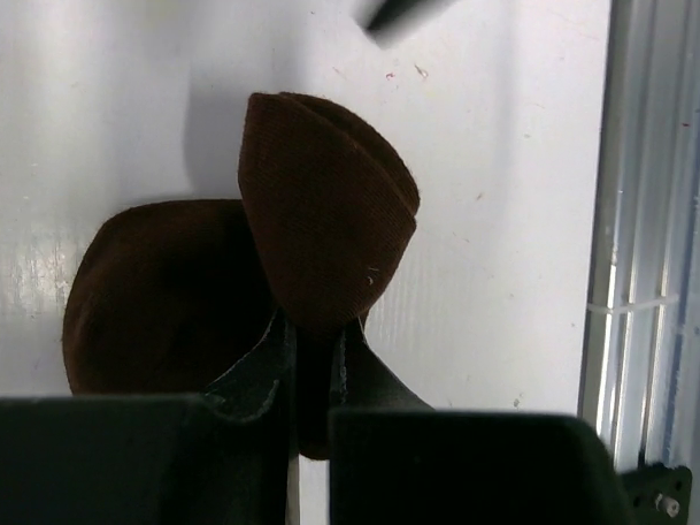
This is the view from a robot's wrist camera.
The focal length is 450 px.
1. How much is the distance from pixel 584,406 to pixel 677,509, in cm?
Roughly 11.1 centimetres.
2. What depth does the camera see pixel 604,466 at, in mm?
Roughly 33 millimetres.
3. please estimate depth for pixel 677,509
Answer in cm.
Roughly 28.0 centimetres.
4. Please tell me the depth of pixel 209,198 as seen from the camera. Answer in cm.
Roughly 14.9 centimetres.
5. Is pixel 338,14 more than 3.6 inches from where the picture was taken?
Yes.
